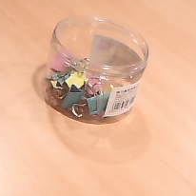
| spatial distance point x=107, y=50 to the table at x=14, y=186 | 0.182 meters |
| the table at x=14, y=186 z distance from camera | 0.351 meters |
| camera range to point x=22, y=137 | 0.398 meters |
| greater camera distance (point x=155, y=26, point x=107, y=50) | point x=155, y=26 |
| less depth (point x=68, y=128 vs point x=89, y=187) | point x=89, y=187 |
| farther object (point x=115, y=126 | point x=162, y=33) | point x=162, y=33 |
